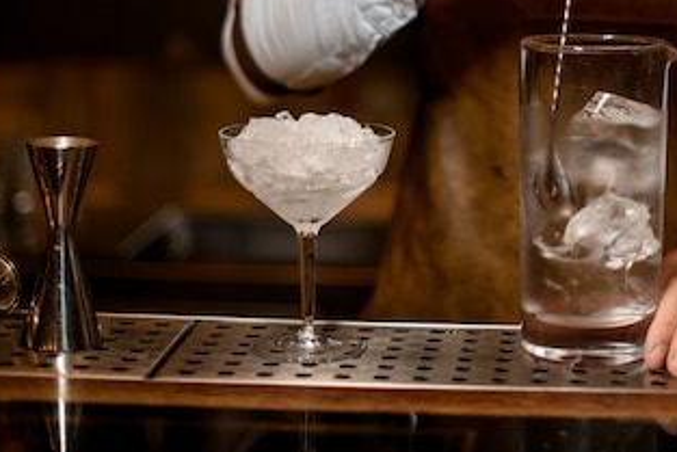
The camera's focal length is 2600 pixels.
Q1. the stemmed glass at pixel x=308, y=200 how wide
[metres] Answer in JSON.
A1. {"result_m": 0.08}

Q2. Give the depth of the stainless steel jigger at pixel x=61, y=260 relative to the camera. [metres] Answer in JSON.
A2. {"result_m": 1.49}

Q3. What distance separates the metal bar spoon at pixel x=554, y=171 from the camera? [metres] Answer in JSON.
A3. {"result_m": 1.45}

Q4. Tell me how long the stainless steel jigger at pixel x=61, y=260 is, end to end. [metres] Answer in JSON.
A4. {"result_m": 0.12}

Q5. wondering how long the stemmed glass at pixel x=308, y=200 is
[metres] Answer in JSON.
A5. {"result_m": 0.14}

